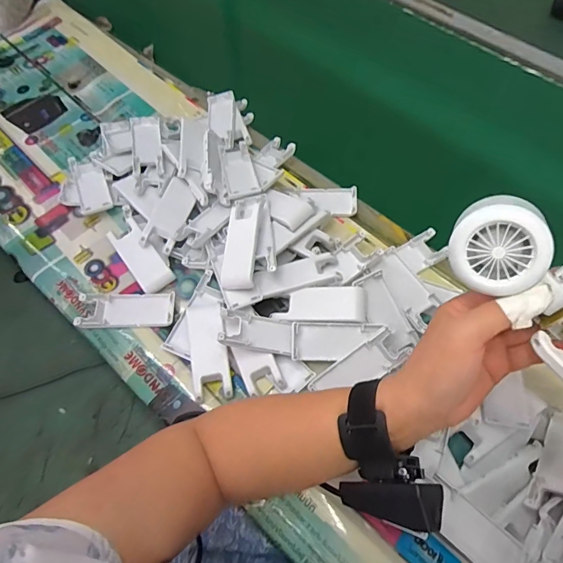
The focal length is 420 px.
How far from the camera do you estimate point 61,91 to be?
657 mm

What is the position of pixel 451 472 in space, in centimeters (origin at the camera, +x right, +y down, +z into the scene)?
(15.4, 17.4, 38.2)

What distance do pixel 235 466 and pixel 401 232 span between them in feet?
1.133

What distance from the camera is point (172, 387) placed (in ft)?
1.422

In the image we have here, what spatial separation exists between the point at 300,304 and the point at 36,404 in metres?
1.037

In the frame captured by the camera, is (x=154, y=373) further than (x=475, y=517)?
Yes

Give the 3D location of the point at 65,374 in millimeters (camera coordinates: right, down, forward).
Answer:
(-606, 260, 1173)

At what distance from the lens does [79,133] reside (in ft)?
2.022

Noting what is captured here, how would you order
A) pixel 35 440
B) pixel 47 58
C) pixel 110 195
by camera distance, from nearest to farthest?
1. pixel 110 195
2. pixel 47 58
3. pixel 35 440

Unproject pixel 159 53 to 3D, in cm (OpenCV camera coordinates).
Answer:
(-44.5, -83.0, 152.6)

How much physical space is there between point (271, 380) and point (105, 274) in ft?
0.772

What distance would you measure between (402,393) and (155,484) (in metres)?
0.188

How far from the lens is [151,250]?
49.9cm

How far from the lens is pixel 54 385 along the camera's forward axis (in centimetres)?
116.6

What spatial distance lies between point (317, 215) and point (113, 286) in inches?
9.97

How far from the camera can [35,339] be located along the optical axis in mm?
1284

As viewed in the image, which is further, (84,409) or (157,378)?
(84,409)

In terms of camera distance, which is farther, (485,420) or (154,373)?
(154,373)

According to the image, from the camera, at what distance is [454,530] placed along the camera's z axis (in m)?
0.363

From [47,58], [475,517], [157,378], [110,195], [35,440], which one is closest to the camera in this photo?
[475,517]

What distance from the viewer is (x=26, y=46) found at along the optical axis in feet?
2.357

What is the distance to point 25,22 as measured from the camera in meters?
0.742

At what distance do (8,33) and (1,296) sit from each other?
1019mm
